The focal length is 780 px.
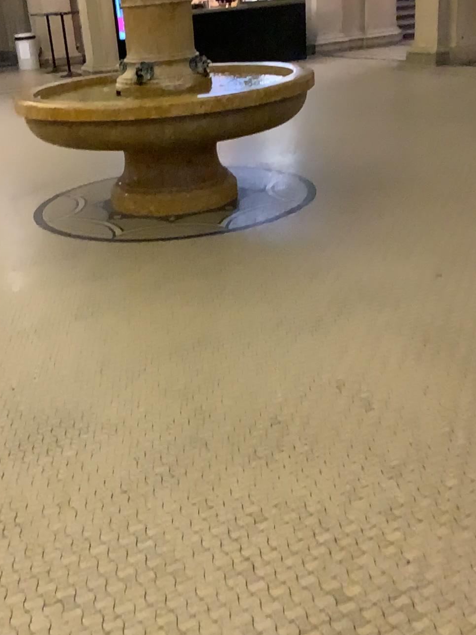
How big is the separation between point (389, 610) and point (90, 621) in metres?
0.69

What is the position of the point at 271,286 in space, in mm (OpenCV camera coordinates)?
(157, -150, 3755)

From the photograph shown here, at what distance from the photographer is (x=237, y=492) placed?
2279 millimetres

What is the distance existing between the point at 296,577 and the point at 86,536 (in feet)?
1.93

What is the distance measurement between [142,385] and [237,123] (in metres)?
2.25

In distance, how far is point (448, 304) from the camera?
342cm

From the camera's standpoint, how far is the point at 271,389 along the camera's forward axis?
283 cm

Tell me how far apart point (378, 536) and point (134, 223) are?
2911 mm

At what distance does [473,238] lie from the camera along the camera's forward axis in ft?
13.8

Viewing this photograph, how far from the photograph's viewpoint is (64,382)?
2.98 metres

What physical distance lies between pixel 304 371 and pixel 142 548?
109 centimetres

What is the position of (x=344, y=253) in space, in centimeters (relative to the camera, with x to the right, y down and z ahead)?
(56, -34, 412)

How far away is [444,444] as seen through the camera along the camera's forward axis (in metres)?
2.44

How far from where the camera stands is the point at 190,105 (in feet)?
14.8

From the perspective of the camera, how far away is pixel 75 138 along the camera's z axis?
176 inches

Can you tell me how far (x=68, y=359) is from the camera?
3157 mm

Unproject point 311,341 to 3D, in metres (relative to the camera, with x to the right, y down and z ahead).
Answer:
(0.29, 0.10, 3.16)

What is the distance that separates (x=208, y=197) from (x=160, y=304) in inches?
52.4
